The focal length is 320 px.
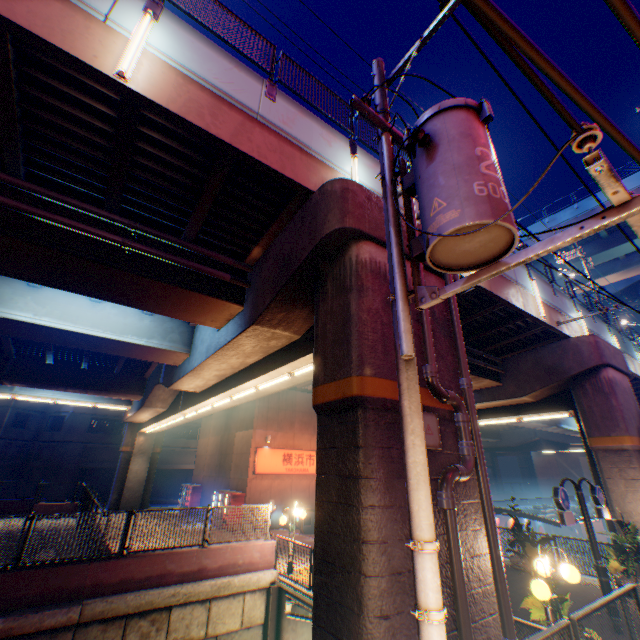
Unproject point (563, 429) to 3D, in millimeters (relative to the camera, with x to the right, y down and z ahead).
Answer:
(25420, 11431, 33406)

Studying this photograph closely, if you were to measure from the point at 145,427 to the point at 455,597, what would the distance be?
91.2 feet

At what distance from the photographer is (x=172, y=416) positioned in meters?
19.7

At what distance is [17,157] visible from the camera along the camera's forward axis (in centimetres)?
631

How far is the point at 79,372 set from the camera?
19.9 meters

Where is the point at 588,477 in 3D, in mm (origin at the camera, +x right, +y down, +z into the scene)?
(37312, 21887, 44469)

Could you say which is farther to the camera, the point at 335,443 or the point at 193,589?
the point at 193,589

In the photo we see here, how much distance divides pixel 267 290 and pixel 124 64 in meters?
4.76

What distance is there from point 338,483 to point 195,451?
42787 millimetres

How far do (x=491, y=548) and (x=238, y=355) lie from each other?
26.3ft

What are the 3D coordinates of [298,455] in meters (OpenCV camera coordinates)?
(-1.51, 9.55, 22.55)

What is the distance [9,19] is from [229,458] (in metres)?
23.9

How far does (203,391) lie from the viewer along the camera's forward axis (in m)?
15.4

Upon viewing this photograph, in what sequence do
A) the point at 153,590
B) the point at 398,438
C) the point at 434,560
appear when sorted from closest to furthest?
the point at 434,560, the point at 398,438, the point at 153,590

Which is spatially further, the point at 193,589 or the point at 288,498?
the point at 288,498

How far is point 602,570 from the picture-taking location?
8.31m

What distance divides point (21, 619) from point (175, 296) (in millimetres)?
8832

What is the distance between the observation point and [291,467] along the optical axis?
22.0 metres

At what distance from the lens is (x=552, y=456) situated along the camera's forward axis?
48.4 metres

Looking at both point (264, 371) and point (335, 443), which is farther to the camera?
point (264, 371)

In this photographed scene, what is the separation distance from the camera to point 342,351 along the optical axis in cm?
568

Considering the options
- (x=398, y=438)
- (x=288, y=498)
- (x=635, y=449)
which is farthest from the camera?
(x=288, y=498)

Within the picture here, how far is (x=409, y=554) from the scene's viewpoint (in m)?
4.60
